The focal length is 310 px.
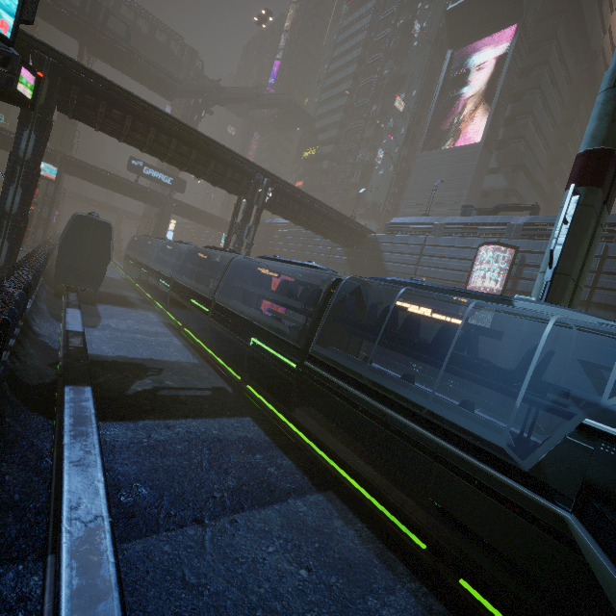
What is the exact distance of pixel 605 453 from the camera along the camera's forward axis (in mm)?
4543

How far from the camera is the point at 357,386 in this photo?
816cm

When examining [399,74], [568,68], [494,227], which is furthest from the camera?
[399,74]

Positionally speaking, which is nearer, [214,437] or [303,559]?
[303,559]

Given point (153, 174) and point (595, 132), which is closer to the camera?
point (595, 132)

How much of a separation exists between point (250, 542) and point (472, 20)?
57743mm

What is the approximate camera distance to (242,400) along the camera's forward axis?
1291 centimetres

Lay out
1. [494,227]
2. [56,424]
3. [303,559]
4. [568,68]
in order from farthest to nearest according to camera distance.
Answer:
[568,68] > [494,227] > [56,424] > [303,559]

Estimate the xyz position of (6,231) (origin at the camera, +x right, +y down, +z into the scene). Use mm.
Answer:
(-18247, -4627, 18625)

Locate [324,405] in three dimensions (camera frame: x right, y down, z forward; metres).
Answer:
(0.49, 2.86, 9.02)

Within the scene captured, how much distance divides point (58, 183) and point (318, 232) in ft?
117

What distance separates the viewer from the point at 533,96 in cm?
3684

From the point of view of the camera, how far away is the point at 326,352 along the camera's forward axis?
907 centimetres

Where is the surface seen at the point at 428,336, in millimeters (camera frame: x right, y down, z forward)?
(9921, 2332, 25297)

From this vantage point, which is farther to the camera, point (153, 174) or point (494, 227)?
point (153, 174)

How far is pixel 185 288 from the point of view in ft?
66.7

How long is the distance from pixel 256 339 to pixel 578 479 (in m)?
10.1

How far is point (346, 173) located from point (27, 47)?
44557 mm

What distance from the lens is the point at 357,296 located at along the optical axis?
36.7 ft

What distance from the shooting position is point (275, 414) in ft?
39.5

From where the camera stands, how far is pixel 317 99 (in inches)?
2623

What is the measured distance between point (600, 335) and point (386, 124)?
4646cm

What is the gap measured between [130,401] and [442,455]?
9.44m
